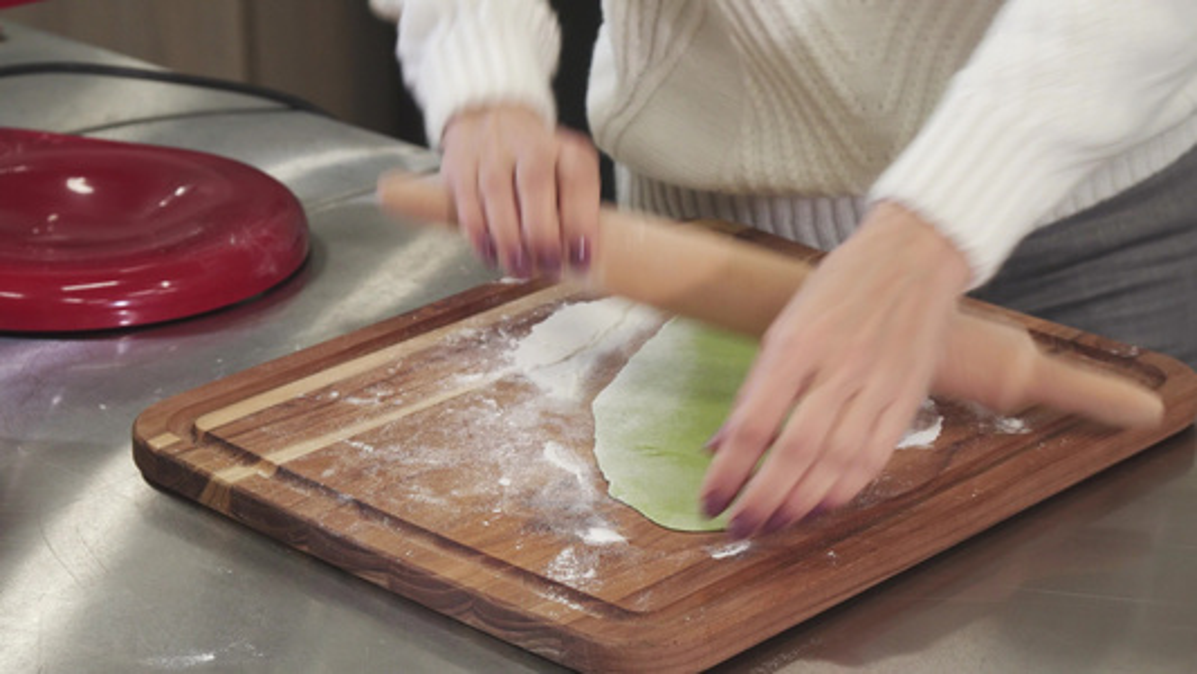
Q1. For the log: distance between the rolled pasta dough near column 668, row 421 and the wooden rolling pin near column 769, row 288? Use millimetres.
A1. 101mm

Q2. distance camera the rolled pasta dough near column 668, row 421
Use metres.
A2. 1.272m

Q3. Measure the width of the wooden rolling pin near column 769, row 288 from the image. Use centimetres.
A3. 4.3cm

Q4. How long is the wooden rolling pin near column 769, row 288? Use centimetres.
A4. 40.0cm

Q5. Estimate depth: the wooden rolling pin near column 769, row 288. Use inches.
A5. 47.8in

